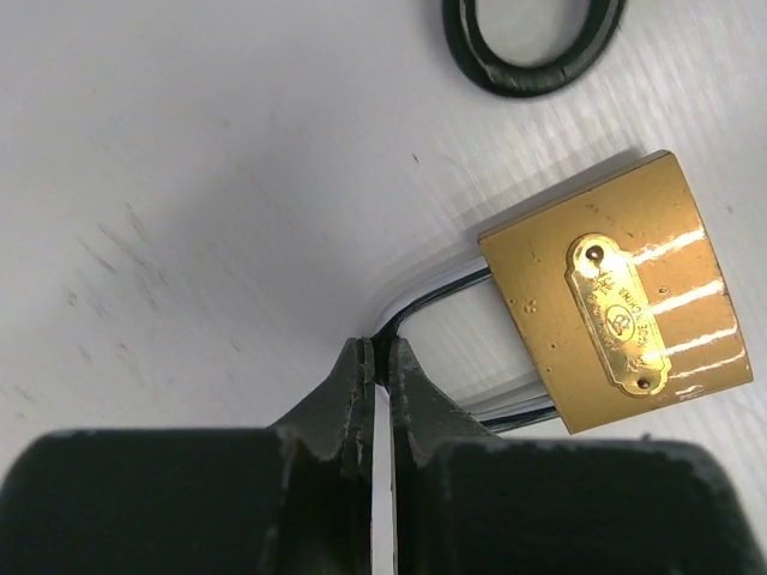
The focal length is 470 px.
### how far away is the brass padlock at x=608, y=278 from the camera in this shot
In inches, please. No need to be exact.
It's about 5 inches away.

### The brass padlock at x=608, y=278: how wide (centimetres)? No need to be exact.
Looks like 5 centimetres.

